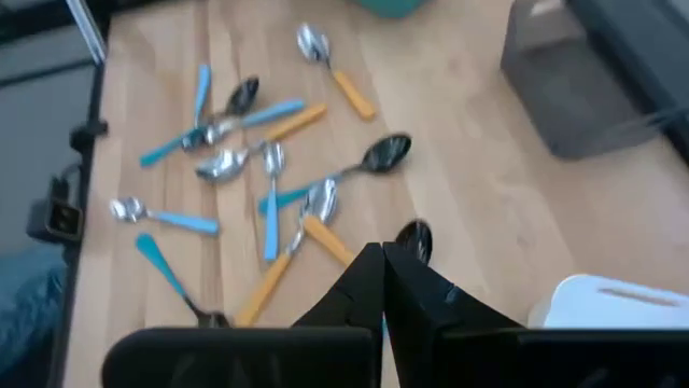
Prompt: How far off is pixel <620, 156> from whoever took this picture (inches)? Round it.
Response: Approx. 16 inches

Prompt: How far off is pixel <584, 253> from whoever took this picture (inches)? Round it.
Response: Approx. 14 inches

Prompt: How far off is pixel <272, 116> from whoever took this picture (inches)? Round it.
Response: Approx. 19 inches

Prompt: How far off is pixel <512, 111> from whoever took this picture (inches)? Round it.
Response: Approx. 17 inches

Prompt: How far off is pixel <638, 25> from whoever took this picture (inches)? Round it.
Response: Approx. 16 inches

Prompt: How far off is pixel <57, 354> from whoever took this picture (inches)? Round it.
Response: Approx. 15 inches

